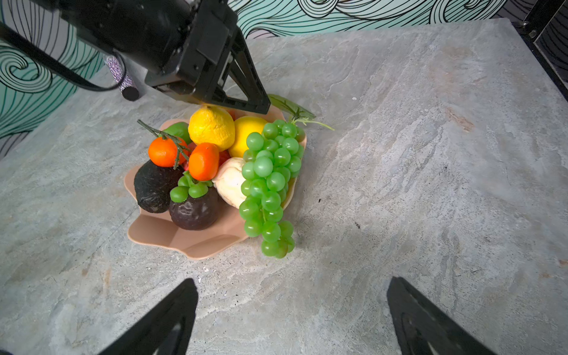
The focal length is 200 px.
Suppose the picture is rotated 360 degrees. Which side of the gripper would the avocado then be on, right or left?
Left.
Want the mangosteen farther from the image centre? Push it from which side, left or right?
Right.
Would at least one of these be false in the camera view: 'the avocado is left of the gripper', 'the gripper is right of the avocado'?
No.
